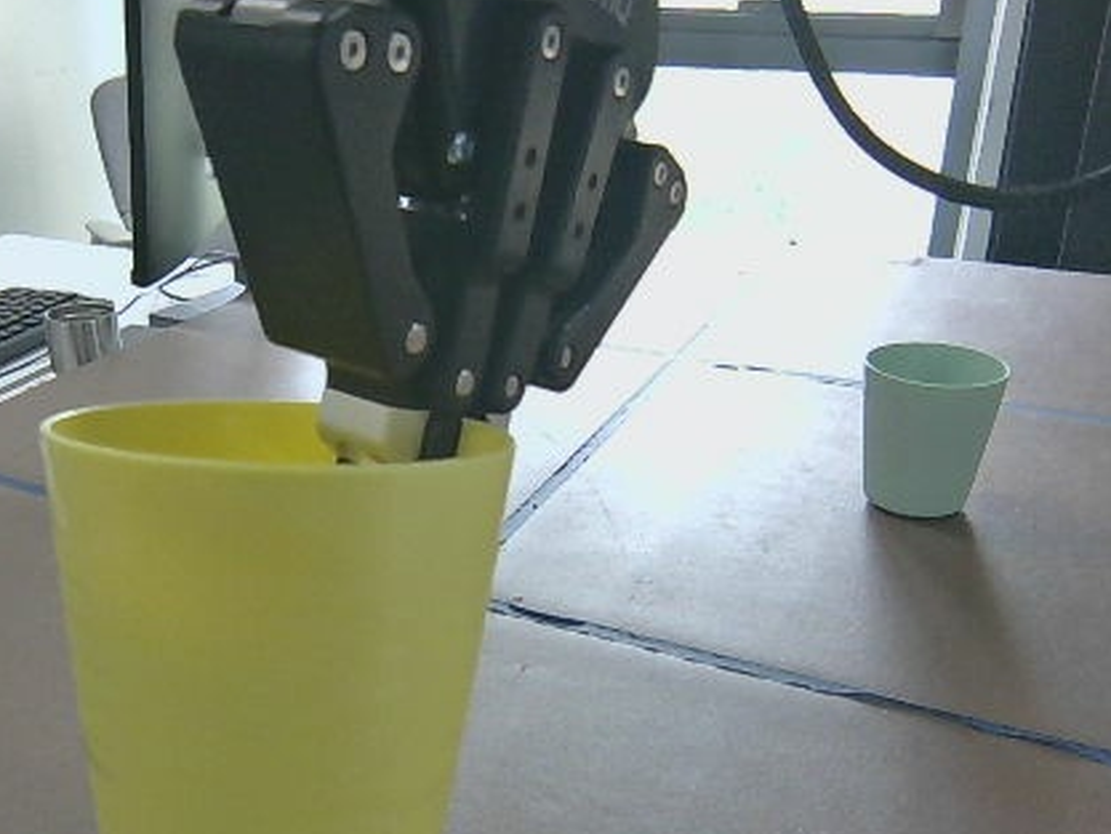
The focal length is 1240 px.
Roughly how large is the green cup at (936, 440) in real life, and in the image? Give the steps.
Real size ≈ 10.0 cm
Edges: (936, 345), (936, 515)
Size in pixels = 515 − 345 = 170 px
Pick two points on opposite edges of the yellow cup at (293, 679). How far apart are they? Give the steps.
Real size ≈ 8.0 cm
Edges: (75, 679), (472, 679)
Size in pixels = 472 − 75 = 397 px
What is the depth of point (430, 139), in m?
0.244
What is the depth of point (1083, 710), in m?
0.526
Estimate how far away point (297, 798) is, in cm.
24.3
